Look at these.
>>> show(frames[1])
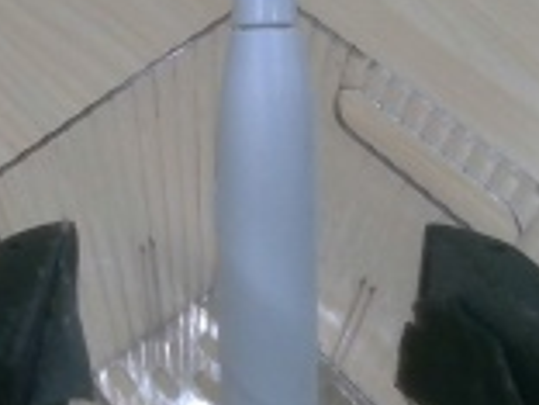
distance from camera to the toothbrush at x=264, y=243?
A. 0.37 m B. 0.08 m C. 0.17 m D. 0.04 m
C. 0.17 m
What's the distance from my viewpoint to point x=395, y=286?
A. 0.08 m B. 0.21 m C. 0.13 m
B. 0.21 m
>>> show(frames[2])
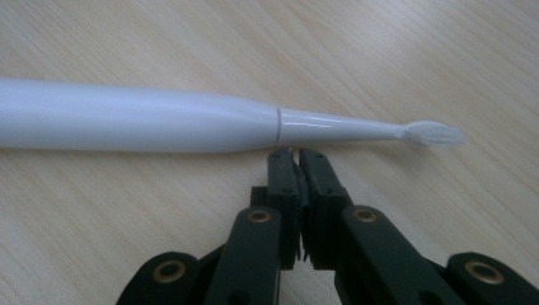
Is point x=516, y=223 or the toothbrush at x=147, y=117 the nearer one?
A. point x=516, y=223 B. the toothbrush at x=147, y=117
B. the toothbrush at x=147, y=117
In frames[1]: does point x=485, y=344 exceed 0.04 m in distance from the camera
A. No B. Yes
B. Yes
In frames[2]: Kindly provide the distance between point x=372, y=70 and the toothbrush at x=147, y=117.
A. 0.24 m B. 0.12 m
B. 0.12 m
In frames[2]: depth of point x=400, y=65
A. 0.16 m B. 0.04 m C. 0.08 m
A. 0.16 m
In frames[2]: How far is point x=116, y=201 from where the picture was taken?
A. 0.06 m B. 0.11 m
B. 0.11 m
